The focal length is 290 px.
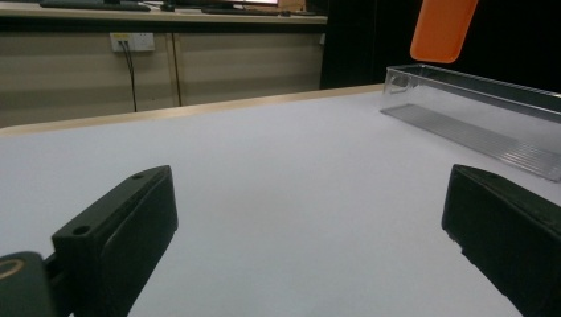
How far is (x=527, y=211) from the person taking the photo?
0.213 ft

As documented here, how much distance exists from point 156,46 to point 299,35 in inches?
32.56

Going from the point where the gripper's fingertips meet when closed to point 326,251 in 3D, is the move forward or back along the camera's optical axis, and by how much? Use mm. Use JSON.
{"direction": "forward", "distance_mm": 93}

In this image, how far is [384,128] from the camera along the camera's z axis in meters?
0.42

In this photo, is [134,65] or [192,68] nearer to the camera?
[134,65]

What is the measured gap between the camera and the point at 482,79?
0.41 metres

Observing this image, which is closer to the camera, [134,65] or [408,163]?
[408,163]

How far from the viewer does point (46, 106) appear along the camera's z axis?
1.19 metres

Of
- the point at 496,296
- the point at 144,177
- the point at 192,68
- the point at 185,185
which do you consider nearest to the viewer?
the point at 144,177

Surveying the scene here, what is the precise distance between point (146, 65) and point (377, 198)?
4.468 ft

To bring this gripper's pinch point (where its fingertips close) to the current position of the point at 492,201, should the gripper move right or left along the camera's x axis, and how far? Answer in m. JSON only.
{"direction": "right", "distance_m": 0.044}

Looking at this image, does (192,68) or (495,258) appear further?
(192,68)

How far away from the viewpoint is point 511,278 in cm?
6.9

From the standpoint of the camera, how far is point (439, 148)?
1.215 feet

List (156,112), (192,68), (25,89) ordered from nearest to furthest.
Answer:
(156,112)
(25,89)
(192,68)

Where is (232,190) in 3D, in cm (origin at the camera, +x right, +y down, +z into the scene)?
(-4.3, 3.0, 26.2)

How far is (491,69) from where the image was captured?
95.0 centimetres

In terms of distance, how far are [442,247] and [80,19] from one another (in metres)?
1.38

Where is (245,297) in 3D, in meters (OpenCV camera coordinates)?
(-0.020, 0.083, 0.170)

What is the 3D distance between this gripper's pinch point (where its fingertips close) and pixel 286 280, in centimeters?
10.1

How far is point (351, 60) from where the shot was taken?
4.735 ft

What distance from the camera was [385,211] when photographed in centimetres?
24.9

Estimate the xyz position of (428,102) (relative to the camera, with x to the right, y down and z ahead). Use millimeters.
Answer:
(214, -80, 410)

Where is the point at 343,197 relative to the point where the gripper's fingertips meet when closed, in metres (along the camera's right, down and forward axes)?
(0.048, 0.030, 0.151)

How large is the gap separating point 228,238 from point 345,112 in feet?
1.06

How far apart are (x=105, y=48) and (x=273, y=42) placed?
84.9cm

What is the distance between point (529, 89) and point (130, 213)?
479mm
